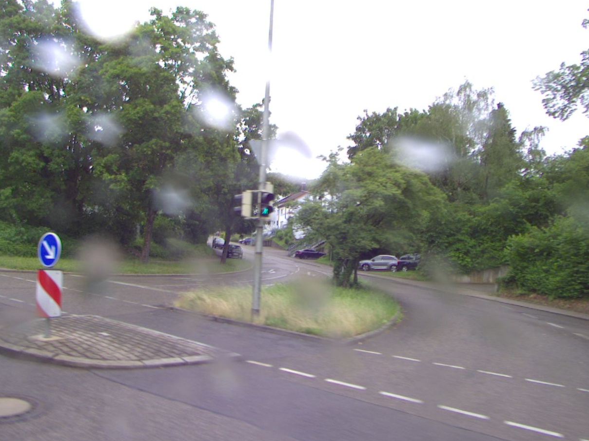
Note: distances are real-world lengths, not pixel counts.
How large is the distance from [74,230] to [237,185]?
11725mm

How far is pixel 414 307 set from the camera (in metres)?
19.5

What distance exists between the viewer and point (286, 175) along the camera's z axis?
39531mm

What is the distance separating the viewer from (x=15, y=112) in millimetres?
23623

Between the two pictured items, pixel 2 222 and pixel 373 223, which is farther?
pixel 2 222

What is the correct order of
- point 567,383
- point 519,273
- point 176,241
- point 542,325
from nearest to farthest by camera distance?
1. point 567,383
2. point 542,325
3. point 519,273
4. point 176,241

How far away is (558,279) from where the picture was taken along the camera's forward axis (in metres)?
25.6

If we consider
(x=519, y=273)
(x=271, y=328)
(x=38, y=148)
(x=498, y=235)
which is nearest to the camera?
(x=271, y=328)

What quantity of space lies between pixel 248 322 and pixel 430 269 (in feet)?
93.9

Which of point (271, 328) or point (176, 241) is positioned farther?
point (176, 241)

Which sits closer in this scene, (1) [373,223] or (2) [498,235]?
(1) [373,223]

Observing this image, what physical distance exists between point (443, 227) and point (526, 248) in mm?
8362

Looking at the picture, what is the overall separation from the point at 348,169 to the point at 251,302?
27.3 feet

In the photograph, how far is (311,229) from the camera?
68.8 ft

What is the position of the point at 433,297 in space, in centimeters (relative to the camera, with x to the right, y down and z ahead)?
(721, 389, 2554)

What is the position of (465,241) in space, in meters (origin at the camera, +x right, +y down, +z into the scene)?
(12.48, 1.54, 36.39)

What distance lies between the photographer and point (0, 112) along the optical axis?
2291cm

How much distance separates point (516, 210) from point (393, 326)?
85.4ft

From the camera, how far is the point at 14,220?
2437 cm

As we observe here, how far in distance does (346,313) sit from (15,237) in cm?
1877

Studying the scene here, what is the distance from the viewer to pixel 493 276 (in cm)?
3566

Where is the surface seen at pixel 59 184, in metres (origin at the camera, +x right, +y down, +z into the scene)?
(-13.34, -1.95, 26.55)

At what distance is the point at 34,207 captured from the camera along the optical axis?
2461 cm
